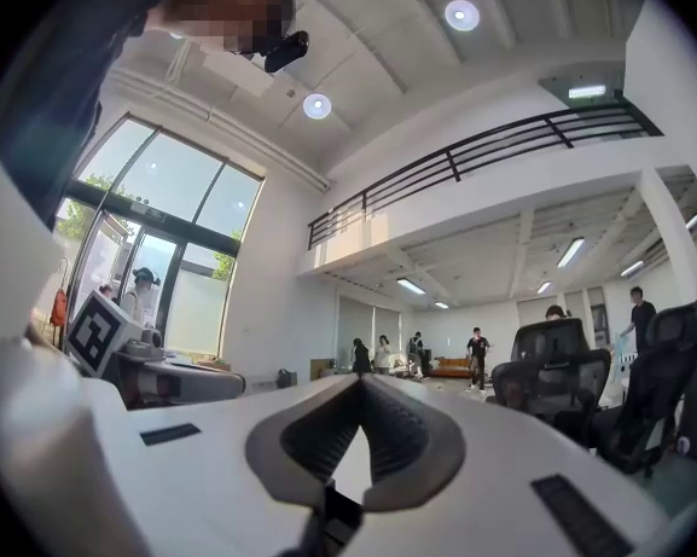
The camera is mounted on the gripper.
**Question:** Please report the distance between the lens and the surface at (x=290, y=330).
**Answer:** 3.50 meters

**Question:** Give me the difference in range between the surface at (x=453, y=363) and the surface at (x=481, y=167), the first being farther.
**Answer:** 3.52 meters

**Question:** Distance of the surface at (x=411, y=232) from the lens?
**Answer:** 2.10 meters

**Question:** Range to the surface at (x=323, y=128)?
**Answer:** 4.01 meters

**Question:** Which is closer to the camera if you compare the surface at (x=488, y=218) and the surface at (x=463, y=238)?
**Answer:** the surface at (x=488, y=218)

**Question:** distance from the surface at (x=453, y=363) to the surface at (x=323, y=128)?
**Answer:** 8.23 meters

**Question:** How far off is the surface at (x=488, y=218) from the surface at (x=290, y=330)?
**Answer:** 3.74 meters

